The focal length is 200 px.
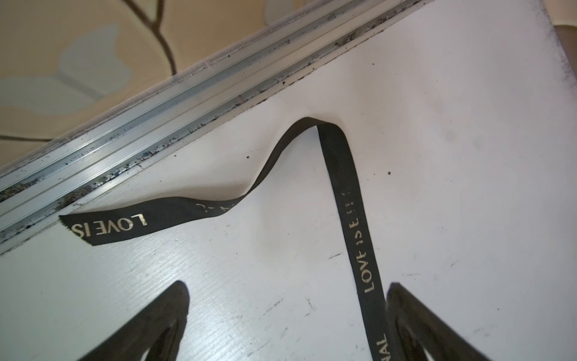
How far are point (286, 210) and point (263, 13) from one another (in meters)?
0.18

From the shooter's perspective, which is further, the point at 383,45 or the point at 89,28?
the point at 383,45

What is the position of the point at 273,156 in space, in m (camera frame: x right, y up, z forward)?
(-0.013, 0.019, 0.174)

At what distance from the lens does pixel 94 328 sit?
153mm

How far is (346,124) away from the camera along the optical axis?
0.19 m

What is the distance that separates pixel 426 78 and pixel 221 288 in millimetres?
266

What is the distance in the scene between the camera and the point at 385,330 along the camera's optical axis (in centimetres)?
19.2

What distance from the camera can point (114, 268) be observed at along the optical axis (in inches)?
6.13

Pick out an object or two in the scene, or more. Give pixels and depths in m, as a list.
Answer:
- long black ribbon (343,187): 0.184 m

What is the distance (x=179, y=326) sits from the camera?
0.09 m

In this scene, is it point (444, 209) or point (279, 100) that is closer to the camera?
point (279, 100)

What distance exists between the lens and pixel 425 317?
7.1 centimetres

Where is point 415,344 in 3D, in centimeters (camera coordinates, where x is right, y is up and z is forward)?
(4.9, -5.9, 7.8)

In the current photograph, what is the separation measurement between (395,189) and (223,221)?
16.2 cm

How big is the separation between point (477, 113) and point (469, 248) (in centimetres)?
13.3

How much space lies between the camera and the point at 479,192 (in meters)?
0.21

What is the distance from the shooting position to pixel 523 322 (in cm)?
21.9

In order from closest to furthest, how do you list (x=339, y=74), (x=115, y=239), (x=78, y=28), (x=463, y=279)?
(x=78, y=28)
(x=115, y=239)
(x=339, y=74)
(x=463, y=279)
